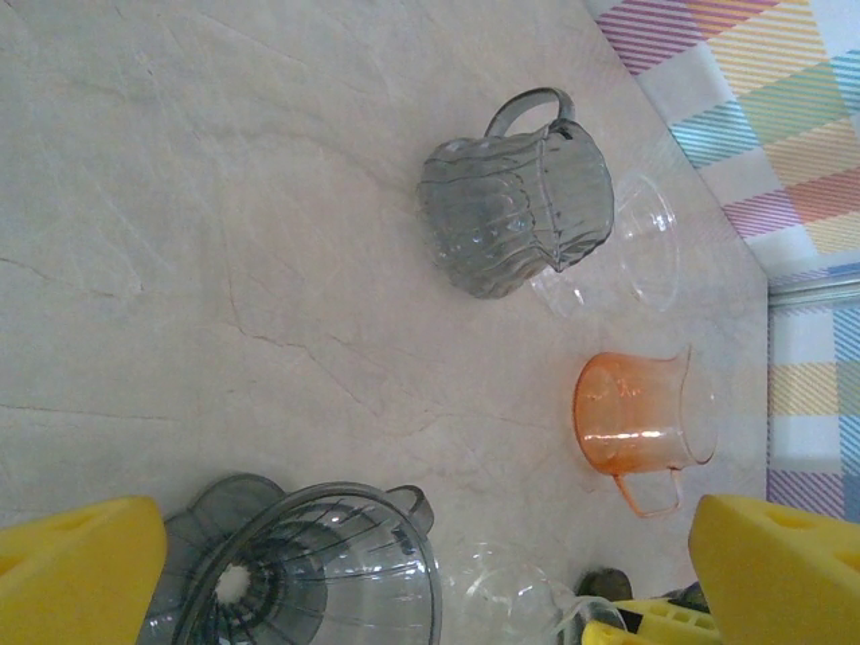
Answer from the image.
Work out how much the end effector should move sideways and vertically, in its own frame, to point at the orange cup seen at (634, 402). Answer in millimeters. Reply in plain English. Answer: You'd move 163 millimeters right and 158 millimeters down.
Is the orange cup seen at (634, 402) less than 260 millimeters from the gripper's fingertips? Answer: No
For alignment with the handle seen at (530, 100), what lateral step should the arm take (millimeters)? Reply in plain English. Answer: That's 72 millimeters right.
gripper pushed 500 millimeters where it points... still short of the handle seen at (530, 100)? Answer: No
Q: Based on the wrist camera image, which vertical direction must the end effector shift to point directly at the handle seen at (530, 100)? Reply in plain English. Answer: Up, in the camera frame.
